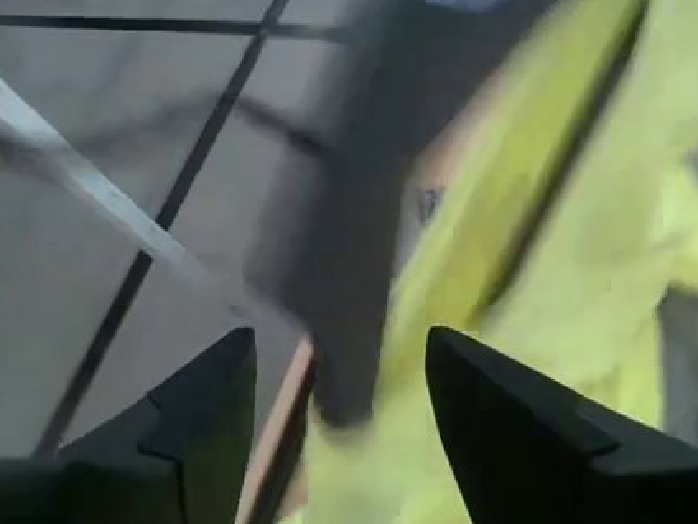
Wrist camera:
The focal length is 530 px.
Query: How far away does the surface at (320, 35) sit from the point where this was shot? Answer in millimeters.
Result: 1956 millimeters
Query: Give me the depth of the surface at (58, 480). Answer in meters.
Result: 0.033 meters
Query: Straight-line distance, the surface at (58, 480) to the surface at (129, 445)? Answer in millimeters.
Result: 27 millimeters
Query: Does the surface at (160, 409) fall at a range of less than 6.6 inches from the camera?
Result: yes
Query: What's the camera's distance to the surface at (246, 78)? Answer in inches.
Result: 76.6 inches
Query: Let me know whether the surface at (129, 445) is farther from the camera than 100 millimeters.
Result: no
